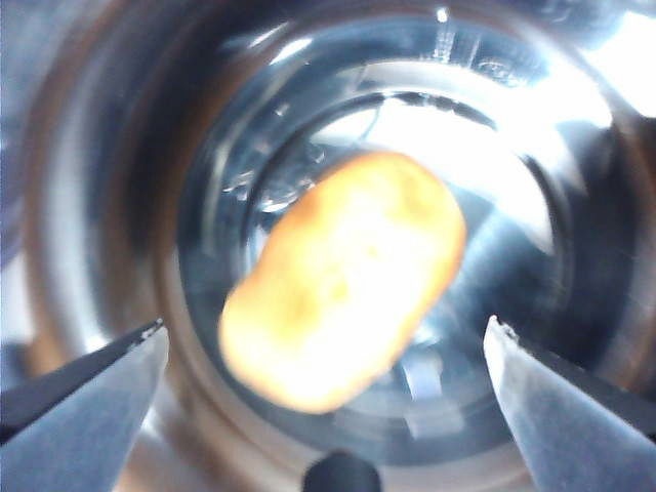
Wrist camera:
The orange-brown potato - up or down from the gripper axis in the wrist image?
Up

